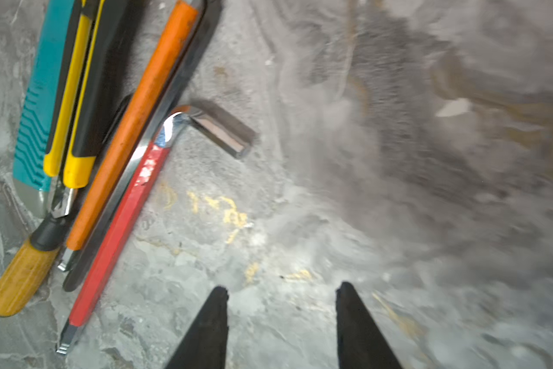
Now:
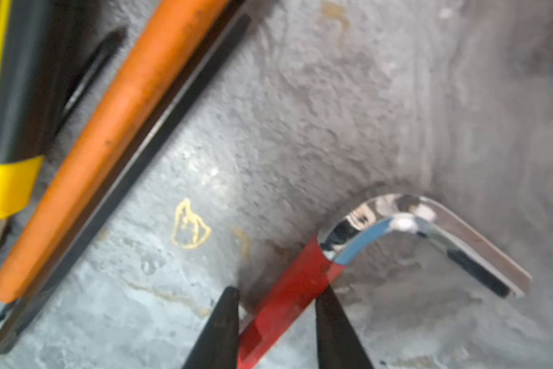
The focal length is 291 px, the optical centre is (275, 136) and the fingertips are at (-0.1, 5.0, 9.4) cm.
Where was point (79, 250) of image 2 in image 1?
[110, 212]
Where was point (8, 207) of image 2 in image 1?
[79, 182]
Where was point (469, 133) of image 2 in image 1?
[293, 118]
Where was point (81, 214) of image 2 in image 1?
[111, 188]
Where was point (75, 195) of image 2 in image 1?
[108, 175]
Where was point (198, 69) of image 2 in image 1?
[160, 104]
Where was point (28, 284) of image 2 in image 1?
[85, 237]
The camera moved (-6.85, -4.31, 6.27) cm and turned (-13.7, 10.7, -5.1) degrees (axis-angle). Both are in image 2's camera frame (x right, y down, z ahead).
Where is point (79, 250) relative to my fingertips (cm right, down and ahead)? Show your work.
Match in image 1: (110, 212)
Lens distortion: small
Without the rotation = (110, 212) rotated by (13.7, -10.7, 5.1) degrees = (31, 127)
Disparity in y = 127 - 250 = -123 px
Pixels from centre = 127 - 136 = -9 px
Depth = (focal length * move down - pixels from centre * move ahead) / disparity = (291 * (-4.31) - (-9) * 6.27) / (-123) = (-1254.21 - (-56.43)) / (-123) = -1197.78 / (-123) = 9.7 cm
Right of the camera ~ -6.5 cm
Down from the camera ~ 3.6 cm
From the fingertips = (right, down, depth) - fingertips = (-6.5, 3.6, 9.7) - (-0.1, 5.0, 9.4) = (-6.4, -1.4, 0.3) cm
Is that point where the fingertips would close? no
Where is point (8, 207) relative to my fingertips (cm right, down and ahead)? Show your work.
Match in image 1: (79, 182)
Lens distortion: small
Without the rotation = (79, 182) rotated by (13.7, -10.7, 5.1) degrees = (-13, 90)
Disparity in y = 90 - 207 = -117 px
Pixels from centre = 90 - 136 = -46 px
Depth = (focal length * move down - pixels from centre * move ahead) / disparity = (291 * (-4.31) - (-46) * 6.27) / (-117) = (-1254.21 - (-288.42)) / (-117) = -965.79 / (-117) = 8.3 cm
Right of the camera = (x - centre x) * depth / focal length = (8 - 275) * 8.3 / 291 = -7.6 cm
Down from the camera = (y - centre y) * depth / focal length = (207 - 136) * 8.3 / 291 = 2.0 cm
From the fingertips = (right, down, depth) - fingertips = (-7.6, 2.0, 8.3) - (-0.1, 5.0, 9.4) = (-7.5, -3.0, -1.1) cm
Is that point where the fingertips would close? no
